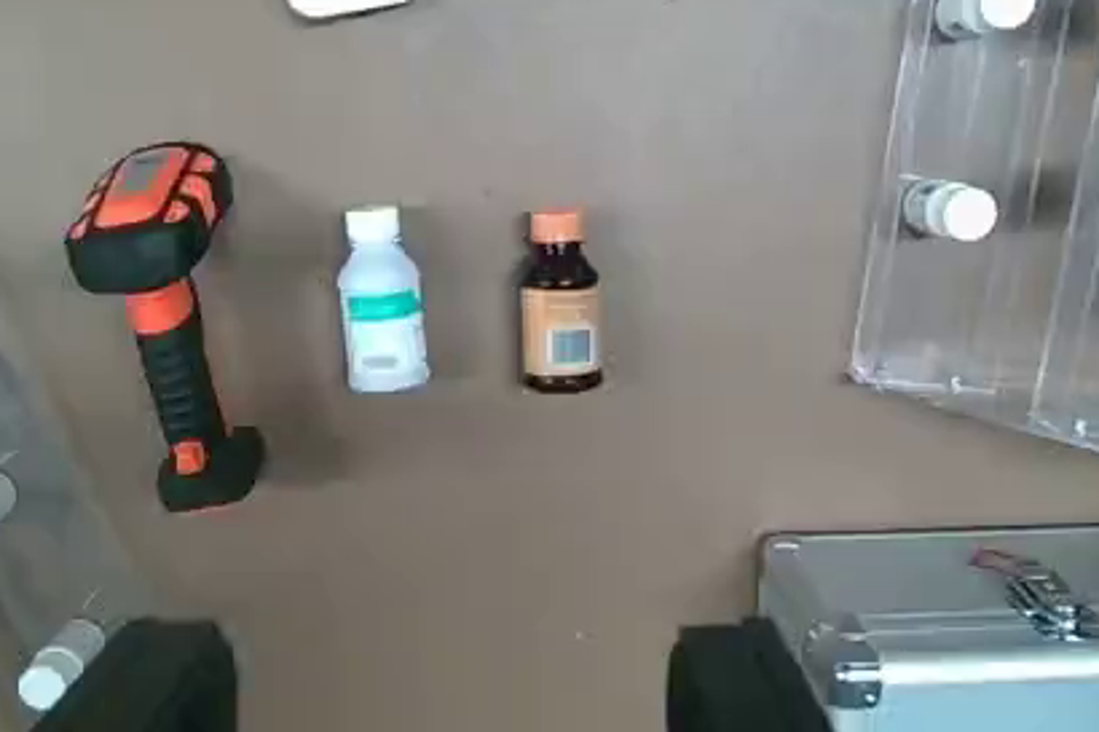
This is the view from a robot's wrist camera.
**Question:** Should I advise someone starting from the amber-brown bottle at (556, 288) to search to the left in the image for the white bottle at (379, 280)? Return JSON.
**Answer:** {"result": "yes"}

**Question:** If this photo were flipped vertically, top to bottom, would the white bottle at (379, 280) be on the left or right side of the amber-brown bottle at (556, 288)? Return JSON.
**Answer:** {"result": "left"}

